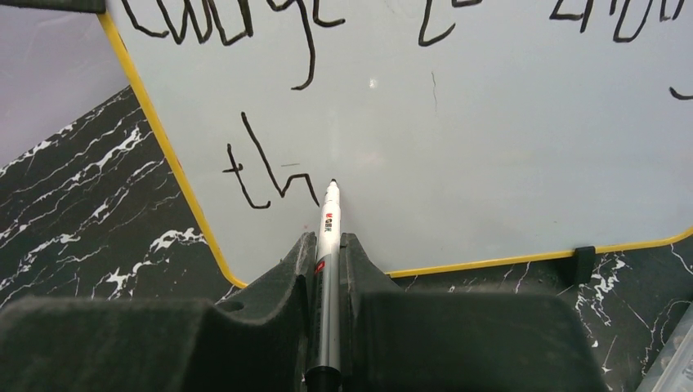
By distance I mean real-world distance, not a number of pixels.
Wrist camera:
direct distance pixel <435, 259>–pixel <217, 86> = 18.3 centimetres
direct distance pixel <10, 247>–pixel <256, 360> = 44.2 centimetres
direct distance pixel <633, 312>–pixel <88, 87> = 63.3 centimetres
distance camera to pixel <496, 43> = 17.2 centimetres
